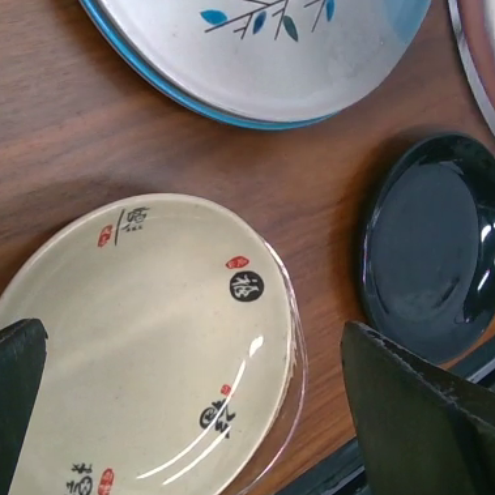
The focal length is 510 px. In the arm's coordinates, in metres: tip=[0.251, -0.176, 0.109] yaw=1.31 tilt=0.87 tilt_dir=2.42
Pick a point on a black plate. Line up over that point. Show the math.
Black plate: at (439, 239)
Where the gripper would land: (113, 290)
Gap right in the picture ≈ 0.233 m
Gap up in the picture ≈ 0.014 m
Picture right, in the arm's axes = (cos(yaw), sin(yaw)) = (cos(1.31), sin(1.31)) = (0.258, 0.966)
Picture up, in the arm's axes = (-sin(yaw), cos(yaw)) = (-0.966, 0.258)
Move = gap right × picture right + gap up × picture up = 0.233 × (0.258, 0.966) + 0.014 × (-0.966, 0.258) = (0.047, 0.229) m
New position = tip + move = (0.251, -0.176) + (0.047, 0.229) = (0.298, 0.053) m
Distance to move = √(0.047² + 0.229²) = 0.234 m
Already lined up (within 0.02 m)? 0.234 ≥ 0.02, so no
